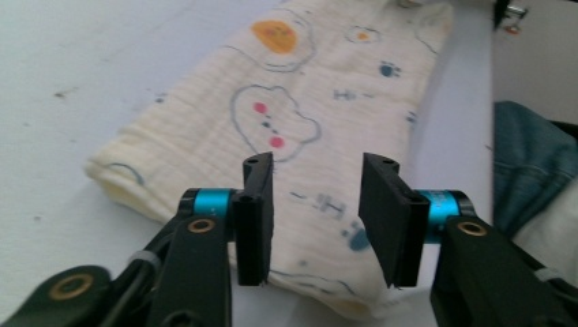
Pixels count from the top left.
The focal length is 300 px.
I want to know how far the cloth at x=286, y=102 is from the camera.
Looks like 0.204 meters.

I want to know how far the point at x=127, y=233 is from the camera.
Looks like 0.137 meters.

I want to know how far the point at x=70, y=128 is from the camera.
Looks like 0.172 meters.

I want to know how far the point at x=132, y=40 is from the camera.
Looks like 0.235 meters.

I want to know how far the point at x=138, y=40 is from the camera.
Looks like 0.234 meters.

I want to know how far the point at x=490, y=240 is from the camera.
Looks like 0.064 meters.

